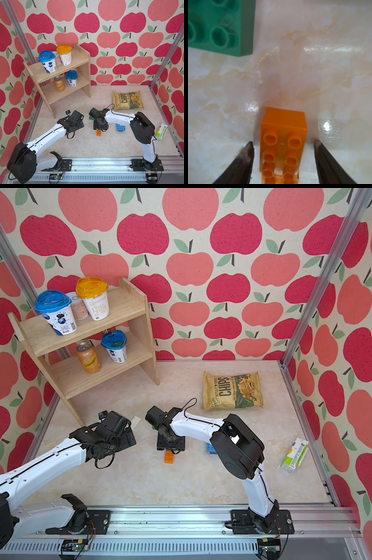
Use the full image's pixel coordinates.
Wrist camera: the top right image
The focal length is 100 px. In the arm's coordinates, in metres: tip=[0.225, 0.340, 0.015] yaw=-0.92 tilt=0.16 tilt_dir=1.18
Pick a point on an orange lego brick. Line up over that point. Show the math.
Orange lego brick: pixel (283, 127)
Where the gripper would land: (283, 148)
Gap right in the picture ≈ 0.002 m
Gap up in the picture ≈ 0.036 m
Picture right, in the arm's axes = (cos(yaw), sin(yaw)) = (cos(-0.92), sin(-0.92)) = (0.606, -0.796)
Picture up, in the arm's axes = (-sin(yaw), cos(yaw)) = (0.796, 0.606)
Move = gap right * picture right + gap up * picture up = 0.002 * (0.606, -0.796) + 0.036 * (0.796, 0.606) = (0.030, 0.020) m
New position = tip + move = (0.225, 0.340) + (0.030, 0.020) = (0.255, 0.360) m
Distance to move = sqrt(0.030^2 + 0.020^2) = 0.036 m
Lined up already (within 0.02 m)? 0.036 >= 0.02, so no
